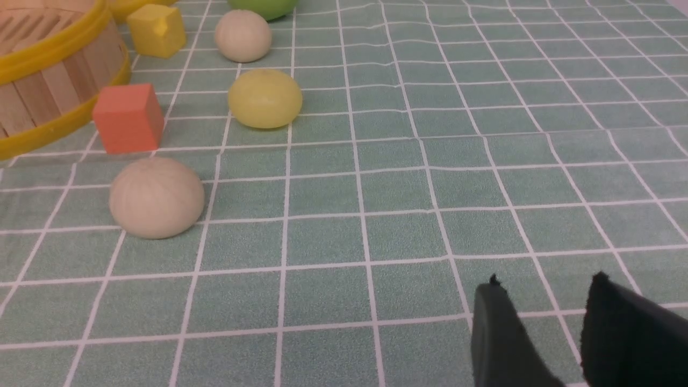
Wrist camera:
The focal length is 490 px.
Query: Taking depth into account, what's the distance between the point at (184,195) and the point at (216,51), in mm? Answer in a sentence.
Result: Measured point to point, the point at (184,195) and the point at (216,51) are 241 mm apart.
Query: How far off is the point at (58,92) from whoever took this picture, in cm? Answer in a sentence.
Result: In camera coordinates, the point at (58,92) has a depth of 36.1 cm.
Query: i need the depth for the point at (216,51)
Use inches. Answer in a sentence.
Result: From where the picture was taken, the point at (216,51) is about 18.8 in away.
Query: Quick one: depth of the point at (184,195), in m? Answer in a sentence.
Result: The z-distance from the camera to the point at (184,195) is 0.285 m.
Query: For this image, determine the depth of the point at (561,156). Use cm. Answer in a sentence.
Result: The point at (561,156) is at a depth of 34.1 cm.
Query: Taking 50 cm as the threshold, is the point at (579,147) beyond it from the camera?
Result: no
